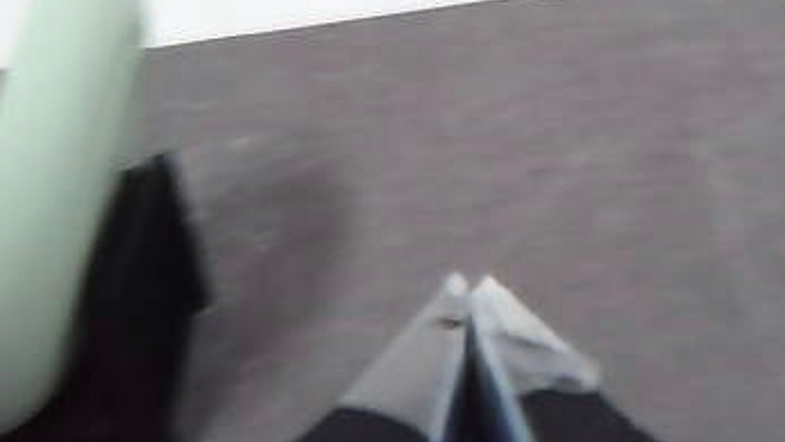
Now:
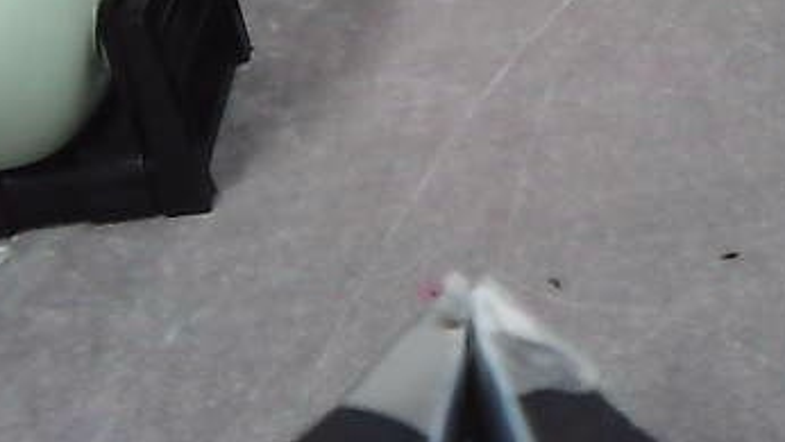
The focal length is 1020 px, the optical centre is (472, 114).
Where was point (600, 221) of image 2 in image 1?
out of view
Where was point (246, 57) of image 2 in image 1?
[205, 304]
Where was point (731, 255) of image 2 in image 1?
out of view
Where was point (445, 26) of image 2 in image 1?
[393, 269]
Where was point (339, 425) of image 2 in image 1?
on the gripper
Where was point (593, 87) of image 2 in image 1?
hidden
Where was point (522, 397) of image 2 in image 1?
on the gripper
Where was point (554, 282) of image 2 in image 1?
out of view
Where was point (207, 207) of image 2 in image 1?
out of view
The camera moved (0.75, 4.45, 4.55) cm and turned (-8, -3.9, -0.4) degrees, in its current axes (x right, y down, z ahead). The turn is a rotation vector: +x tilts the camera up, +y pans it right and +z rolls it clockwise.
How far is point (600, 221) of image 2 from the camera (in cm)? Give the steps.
In image 1: out of view, so can't triangulate
Depth ≈ 32.6 cm
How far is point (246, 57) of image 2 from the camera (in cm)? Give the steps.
In image 1: (205, 304)
Lens distortion: small
Corrected for the turn = (205, 304) rotated by (8, 3.9, 0.4) degrees = (281, 156)
Parallax in y = 156 - 57 = 99 px
Pixels from centre = 156 - 114 = 42 px
Depth = (focal length × move down - pixels from centre × move ahead) / parallax = (1020 × 4.45 - 42 × 4.55) / 99 = (4539 - 191.1) / 99 = 4347.9 / 99 = 43.9 cm
